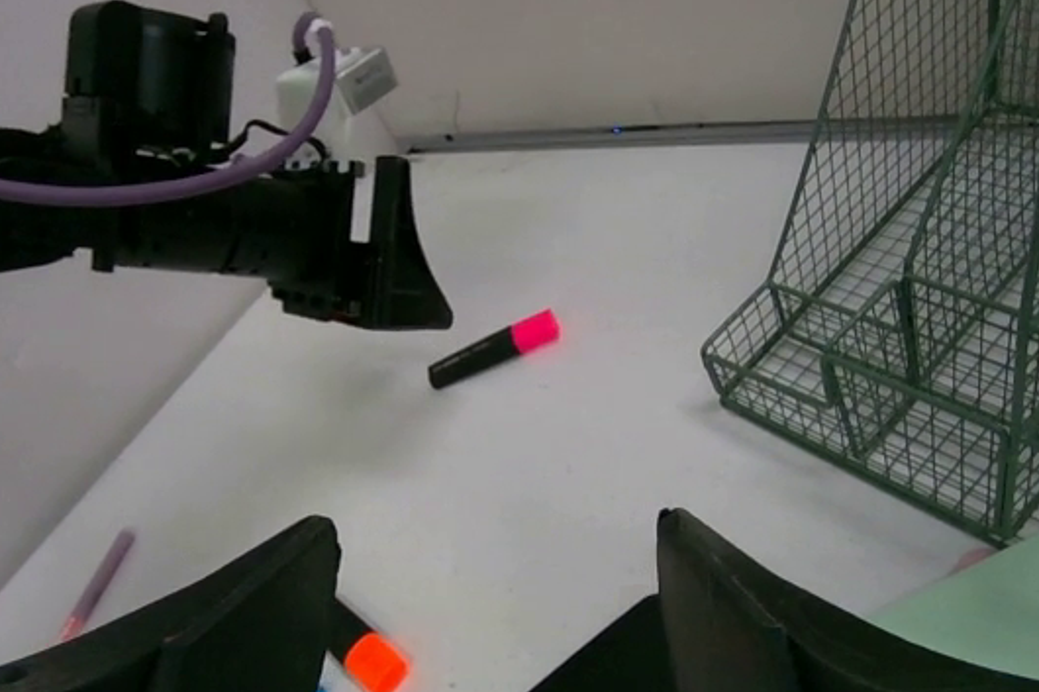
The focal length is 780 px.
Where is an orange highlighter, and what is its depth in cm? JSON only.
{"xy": [365, 653], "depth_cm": 44.5}
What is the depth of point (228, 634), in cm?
9.6
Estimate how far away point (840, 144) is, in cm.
58.2
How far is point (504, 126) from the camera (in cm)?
80.6
